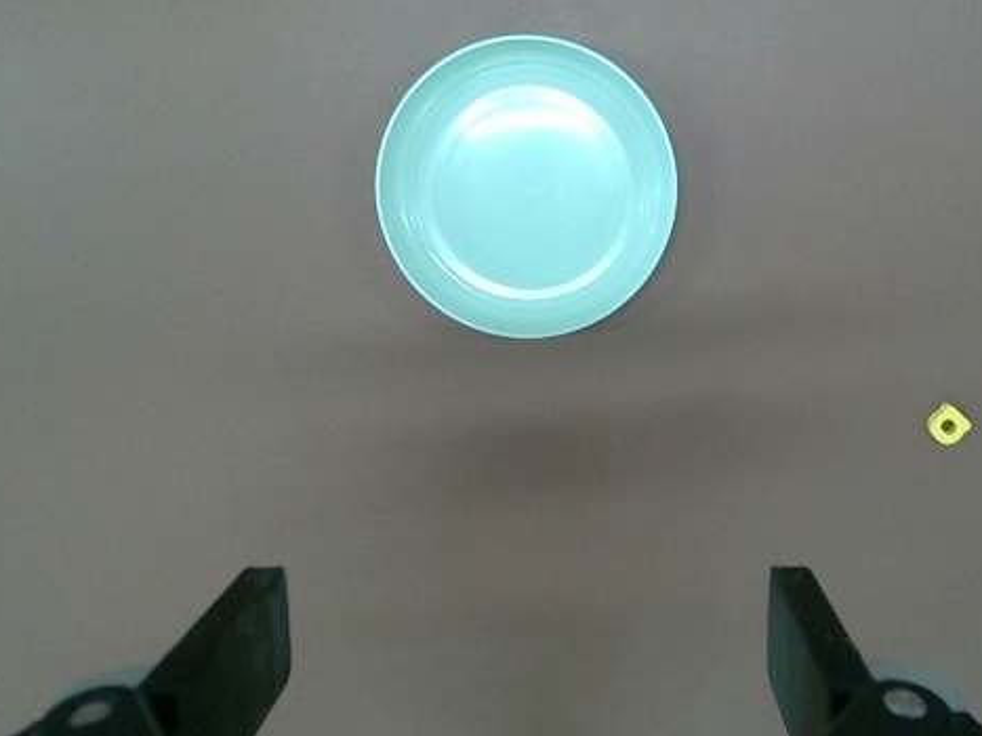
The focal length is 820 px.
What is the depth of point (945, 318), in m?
0.570
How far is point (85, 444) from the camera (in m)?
0.583
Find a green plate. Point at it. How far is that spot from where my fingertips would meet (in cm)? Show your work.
Where the fingertips would meet: pixel (531, 584), depth ≈ 16.4 cm
Green plate: pixel (528, 184), depth ≈ 54.8 cm
Ahead = object depth - fingertip depth = 54.8 - 16.4 = 38.4 cm
Right of the fingertips ≈ -2.6 cm
Down from the fingertips ≈ -12.4 cm
Distance = √(ahead² + right² + down²) = √(38.4² + (-2.6)² + (-12.4)²) = 40.4 cm
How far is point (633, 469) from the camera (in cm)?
58.6
